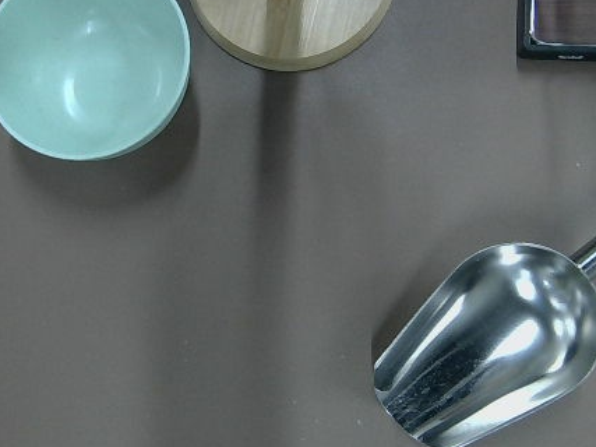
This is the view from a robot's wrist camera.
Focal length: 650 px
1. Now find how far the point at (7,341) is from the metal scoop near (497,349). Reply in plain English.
12.8 inches or so.
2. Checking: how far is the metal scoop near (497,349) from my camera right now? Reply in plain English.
About 16.0 inches.
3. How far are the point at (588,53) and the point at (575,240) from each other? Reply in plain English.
approx 5.0 inches
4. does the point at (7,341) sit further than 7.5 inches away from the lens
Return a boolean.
True
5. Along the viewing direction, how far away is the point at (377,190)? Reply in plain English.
Estimated at 17.4 inches.
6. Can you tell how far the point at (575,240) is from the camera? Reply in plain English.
Around 17.0 inches.
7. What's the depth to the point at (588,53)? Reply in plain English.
17.2 inches or so.
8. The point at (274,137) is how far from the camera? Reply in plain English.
About 17.7 inches.
